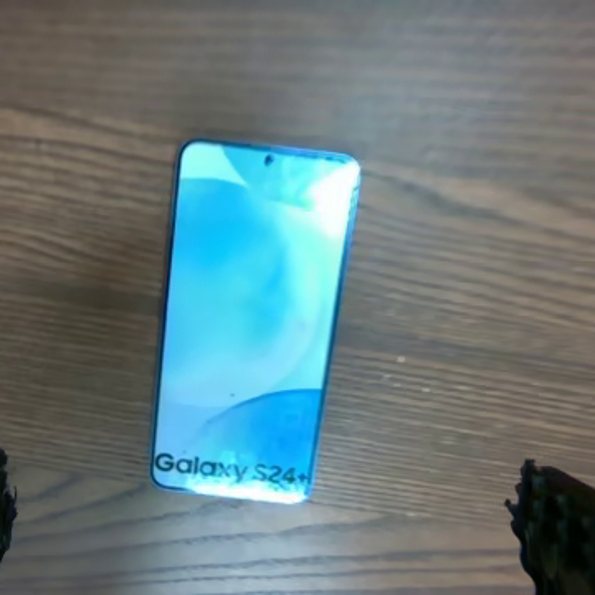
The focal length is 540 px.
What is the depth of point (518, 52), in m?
0.223
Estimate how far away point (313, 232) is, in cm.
22.6
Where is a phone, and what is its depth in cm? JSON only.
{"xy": [261, 197], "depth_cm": 22.2}
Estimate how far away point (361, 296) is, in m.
0.241
